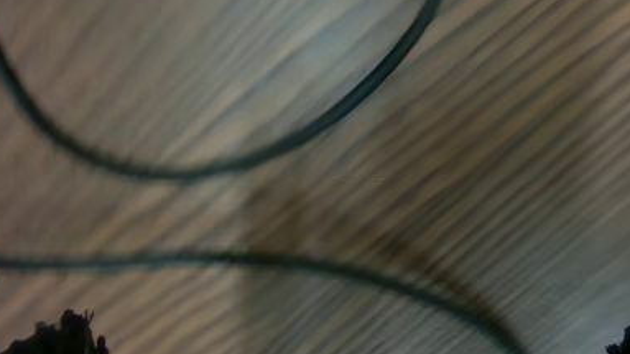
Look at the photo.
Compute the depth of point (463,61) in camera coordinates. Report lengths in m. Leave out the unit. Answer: 0.17
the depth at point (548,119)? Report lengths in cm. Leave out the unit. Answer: 17
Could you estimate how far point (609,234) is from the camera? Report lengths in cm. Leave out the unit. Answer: 17
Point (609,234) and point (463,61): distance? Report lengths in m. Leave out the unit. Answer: 0.08
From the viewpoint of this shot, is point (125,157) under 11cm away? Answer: No.
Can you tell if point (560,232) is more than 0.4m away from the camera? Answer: No.
